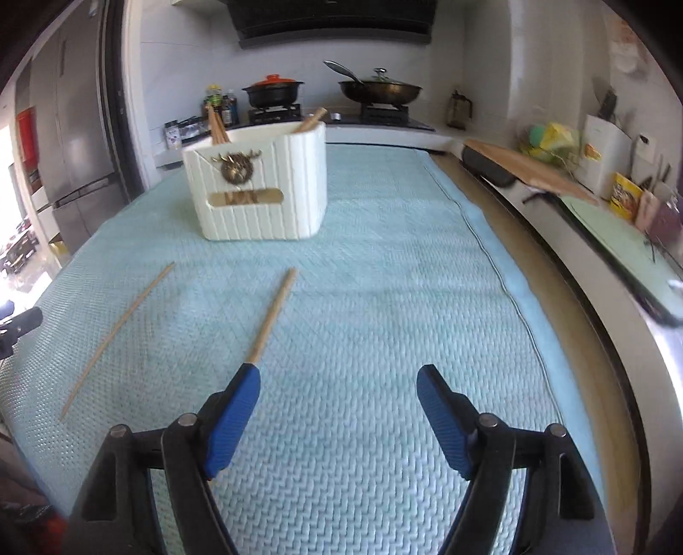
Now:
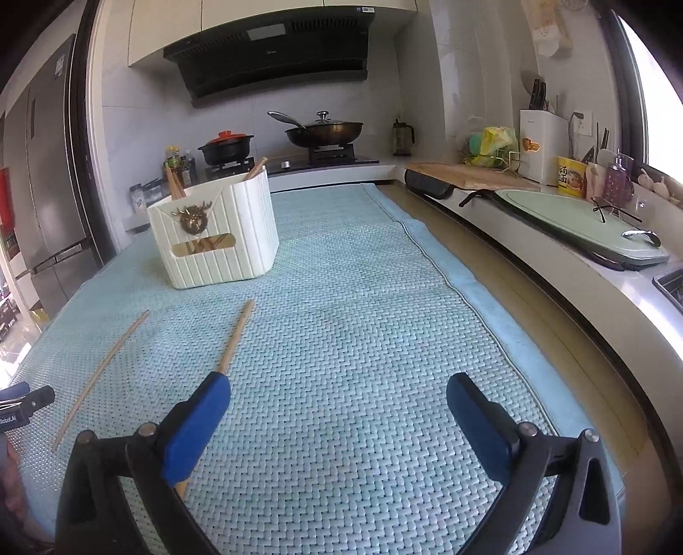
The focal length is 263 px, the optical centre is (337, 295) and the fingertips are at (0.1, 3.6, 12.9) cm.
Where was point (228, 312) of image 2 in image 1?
[267, 278]
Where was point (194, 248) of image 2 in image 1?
[233, 199]
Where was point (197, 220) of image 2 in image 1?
[241, 170]
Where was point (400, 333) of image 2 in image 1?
[455, 338]
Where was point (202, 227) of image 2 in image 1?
[247, 178]
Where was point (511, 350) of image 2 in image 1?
[552, 379]
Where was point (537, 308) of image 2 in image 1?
[580, 335]
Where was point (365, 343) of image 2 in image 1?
[418, 343]
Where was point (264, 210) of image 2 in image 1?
[318, 168]
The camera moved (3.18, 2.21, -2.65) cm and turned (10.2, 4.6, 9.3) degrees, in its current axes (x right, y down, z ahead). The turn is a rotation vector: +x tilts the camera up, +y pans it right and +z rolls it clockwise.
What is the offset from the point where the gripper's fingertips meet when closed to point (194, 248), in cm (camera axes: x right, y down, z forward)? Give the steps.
Same point in image 1: (233, 199)
Lens distortion: too large to triangulate
Depth by eye ≈ 29.6 cm
Right of the camera ≈ -18.3 cm
Down from the camera ≈ -6.0 cm
From the fingertips = (right, down, depth) - fingertips = (-18.3, -6.0, 29.6) - (0.1, 3.6, 12.9) = (-18.4, -9.6, 16.7) cm
Would closing now pinch that exact spot? no
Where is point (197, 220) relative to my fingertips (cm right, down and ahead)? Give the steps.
Same point in image 1: (241, 170)
Lens distortion: too large to triangulate
Depth by eye ≈ 27.4 cm
Right of the camera ≈ -16.7 cm
Down from the camera ≈ -8.9 cm
From the fingertips = (right, down, depth) - fingertips = (-16.7, -8.9, 27.4) - (0.1, 3.6, 12.9) = (-16.8, -12.5, 14.5) cm
Would closing now pinch that exact spot? no
